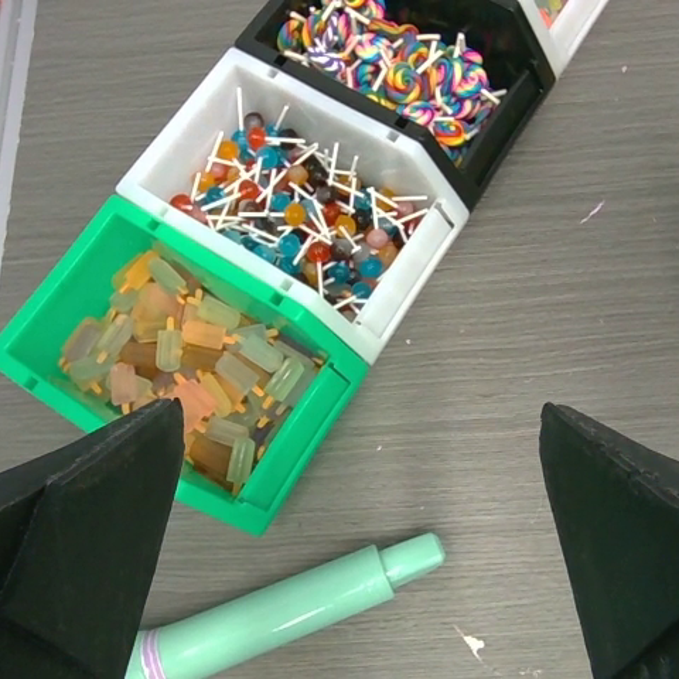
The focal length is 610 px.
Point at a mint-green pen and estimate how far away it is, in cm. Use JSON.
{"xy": [210, 642], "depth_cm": 33.3}
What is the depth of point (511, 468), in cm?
38.2
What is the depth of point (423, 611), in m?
0.362
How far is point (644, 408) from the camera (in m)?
0.387
